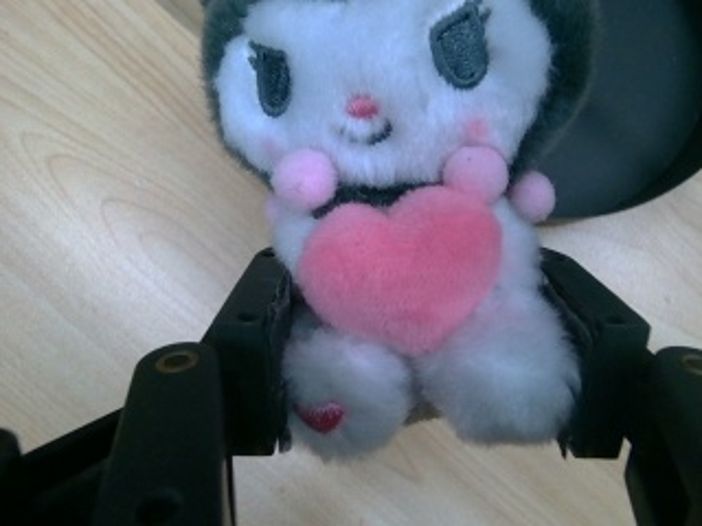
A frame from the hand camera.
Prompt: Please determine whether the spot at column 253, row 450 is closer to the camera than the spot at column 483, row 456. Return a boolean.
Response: true

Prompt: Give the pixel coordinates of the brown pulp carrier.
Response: This photo doesn't show any brown pulp carrier.

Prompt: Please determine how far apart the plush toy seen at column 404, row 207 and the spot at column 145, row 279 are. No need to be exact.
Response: about 16 cm

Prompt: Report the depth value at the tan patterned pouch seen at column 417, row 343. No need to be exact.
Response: There isn't a tan patterned pouch in this view.

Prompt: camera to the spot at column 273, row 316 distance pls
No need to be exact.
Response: about 8 cm

